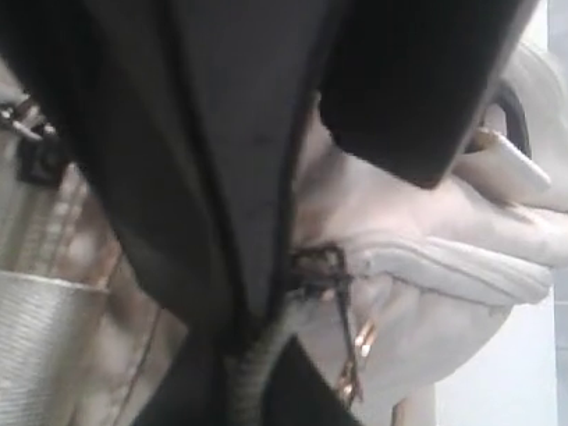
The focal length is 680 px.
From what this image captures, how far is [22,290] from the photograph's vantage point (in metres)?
0.108

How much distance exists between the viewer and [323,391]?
0.305 feet

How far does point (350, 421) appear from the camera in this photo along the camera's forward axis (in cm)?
8.6

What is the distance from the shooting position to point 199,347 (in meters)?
0.105

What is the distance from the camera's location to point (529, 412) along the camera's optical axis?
67.8 cm

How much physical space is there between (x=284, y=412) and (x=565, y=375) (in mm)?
768

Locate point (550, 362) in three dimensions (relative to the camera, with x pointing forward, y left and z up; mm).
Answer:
(720, -265, -149)

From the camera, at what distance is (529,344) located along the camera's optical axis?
682 millimetres

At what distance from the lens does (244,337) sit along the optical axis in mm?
108

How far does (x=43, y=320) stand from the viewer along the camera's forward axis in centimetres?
10.9

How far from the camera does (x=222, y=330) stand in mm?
104

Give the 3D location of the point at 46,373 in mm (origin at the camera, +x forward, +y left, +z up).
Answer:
(109, 38, -26)

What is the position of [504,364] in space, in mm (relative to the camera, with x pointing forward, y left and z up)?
(643, -197, -136)
